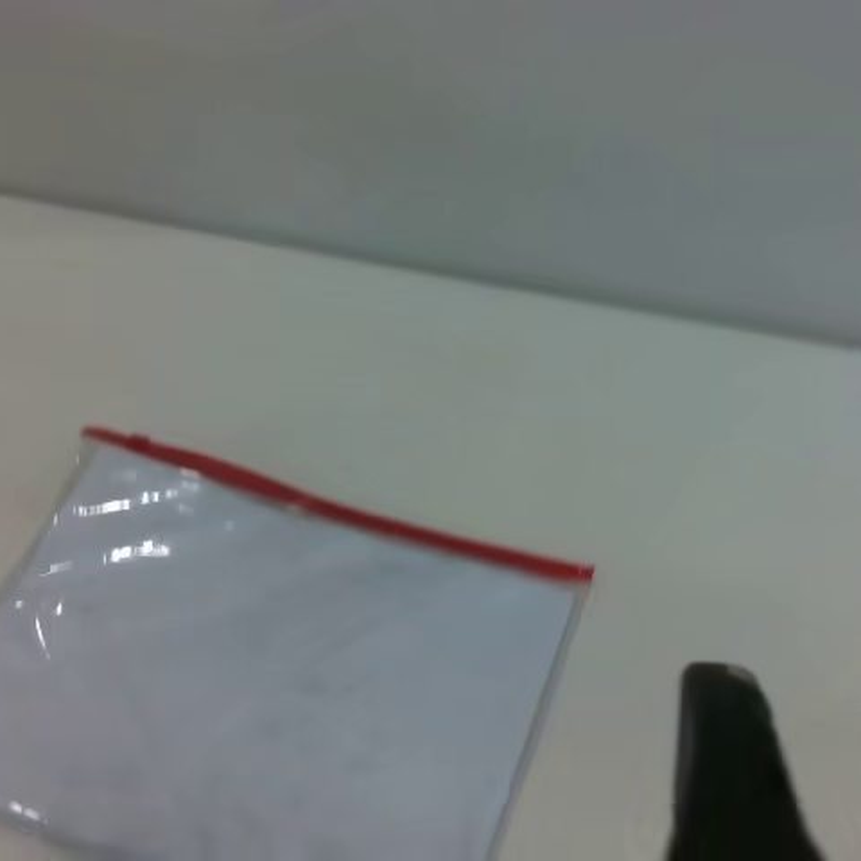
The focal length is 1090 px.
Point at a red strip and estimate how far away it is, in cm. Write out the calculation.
Pixel: (205, 465)
Endpoints: (82, 433), (589, 580)
Size in the image = √((589 - 82)² + (580 - 433)²) = 528 px
Physical size ≈ 33.6 cm
Distance from the camera = focal length · physical size / size in the image = 1090 · 33.6 / 528 = 69.4 cm
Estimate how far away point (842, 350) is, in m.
0.756
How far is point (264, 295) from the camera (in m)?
0.795
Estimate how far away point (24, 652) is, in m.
0.597
